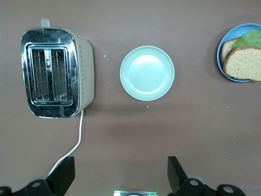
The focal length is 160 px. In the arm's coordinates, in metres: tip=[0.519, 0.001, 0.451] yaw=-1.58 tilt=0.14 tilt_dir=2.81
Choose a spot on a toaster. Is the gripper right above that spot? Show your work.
Toaster: pixel (57, 73)
Going straight down, the gripper lands at: (134, 90)
Gap right in the picture ≈ -0.213 m
Gap up in the picture ≈ 0.076 m
Picture right, in the arm's axes = (cos(yaw), sin(yaw)) = (cos(-1.58), sin(-1.58)) = (-0.009, -1.000)
Picture up, in the arm's axes = (-sin(yaw), cos(yaw)) = (1.000, -0.009)
Move = gap right × picture right + gap up × picture up = -0.213 × (-0.009, -1.000) + 0.076 × (1.000, -0.009) = (0.078, 0.212) m
Target = tip + move = (0.519, 0.001) + (0.078, 0.212) = (0.597, 0.213) m
Distance to move = √(0.078² + 0.212²) = 0.226 m
Lined up (within 0.02 m)? 0.226 ≥ 0.02, so no
